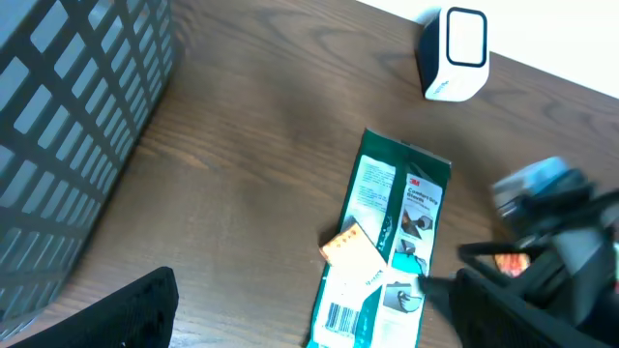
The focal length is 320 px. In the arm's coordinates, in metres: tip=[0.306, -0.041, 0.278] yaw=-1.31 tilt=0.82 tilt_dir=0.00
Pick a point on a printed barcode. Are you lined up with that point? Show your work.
Printed barcode: pixel (342, 318)
Going straight down, the gripper lands at: (242, 282)
Gap right in the image ≈ 0.117 m
Gap up in the image ≈ -0.039 m
Image right, in the arm's axes = (cos(yaw), sin(yaw)) = (cos(-1.31), sin(-1.31)) = (0.258, -0.966)
Image up, in the arm's axes = (-sin(yaw), cos(yaw)) = (0.966, 0.258)
Move = gap right × image right + gap up × image up = 0.117 × (0.258, -0.966) + (-0.039) × (0.966, 0.258) = (-0.007, -0.123) m
Goal = tip + move = (0.306, -0.041) + (-0.007, -0.123) = (0.299, -0.164) m
Distance to move = √((-0.007)² + (-0.123)²) = 0.123 m
Lined up (within 0.02 m)? 0.123 ≥ 0.02, so no
